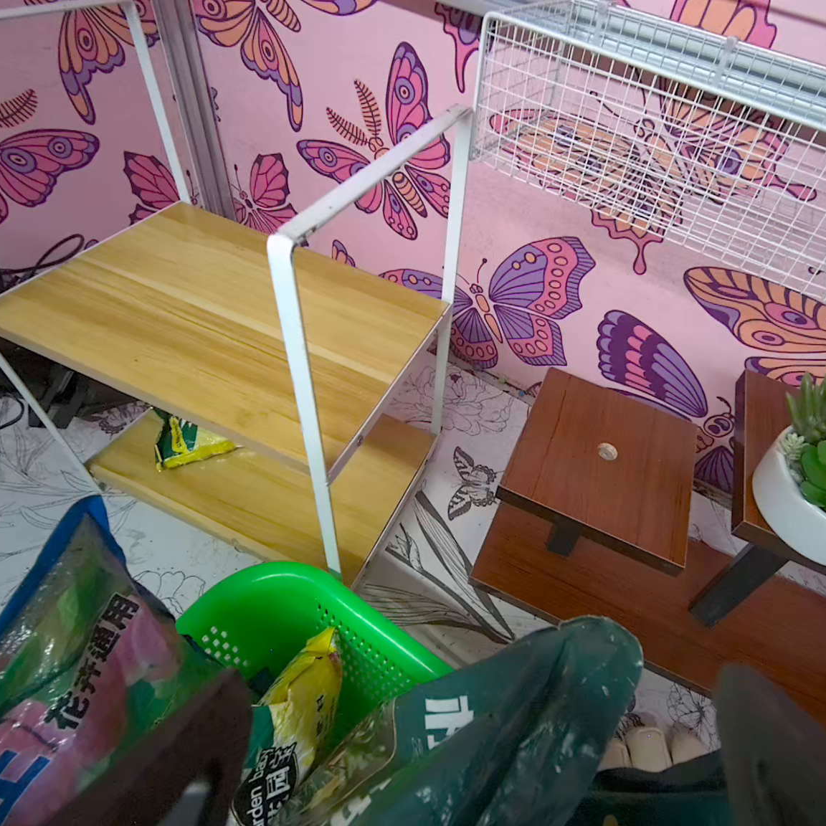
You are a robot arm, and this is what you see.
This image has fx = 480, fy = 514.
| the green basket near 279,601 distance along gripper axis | 21.7 cm |
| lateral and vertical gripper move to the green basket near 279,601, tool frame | left: 16.4 cm, down: 19.9 cm |
